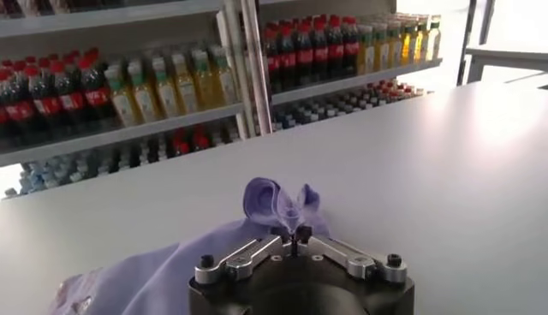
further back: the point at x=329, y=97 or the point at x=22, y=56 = the point at x=329, y=97
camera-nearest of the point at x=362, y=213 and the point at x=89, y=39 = the point at x=362, y=213
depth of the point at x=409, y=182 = 15.2 inches
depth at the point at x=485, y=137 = 18.7 inches
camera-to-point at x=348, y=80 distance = 46.4 inches
